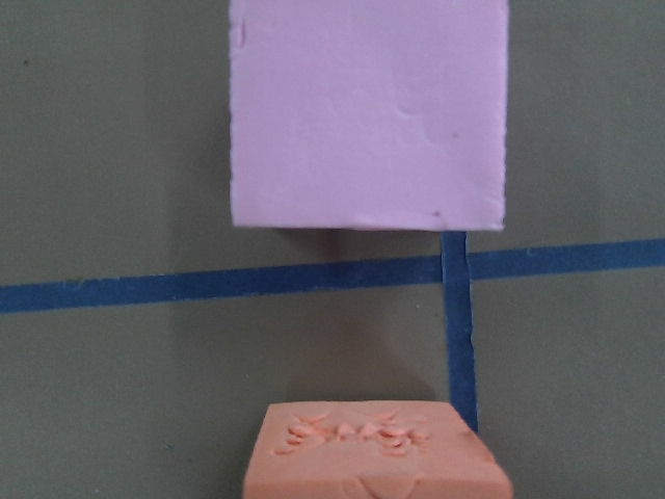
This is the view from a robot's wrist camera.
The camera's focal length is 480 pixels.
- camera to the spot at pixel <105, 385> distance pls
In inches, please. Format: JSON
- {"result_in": 6.7}
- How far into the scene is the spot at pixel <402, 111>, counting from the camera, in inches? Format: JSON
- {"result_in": 4.3}
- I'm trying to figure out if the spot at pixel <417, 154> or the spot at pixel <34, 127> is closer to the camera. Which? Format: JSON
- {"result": "spot at pixel <417, 154>"}
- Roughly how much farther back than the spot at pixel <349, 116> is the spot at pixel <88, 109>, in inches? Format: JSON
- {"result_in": 2.2}
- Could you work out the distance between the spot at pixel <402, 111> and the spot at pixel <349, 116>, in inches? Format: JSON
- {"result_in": 0.5}
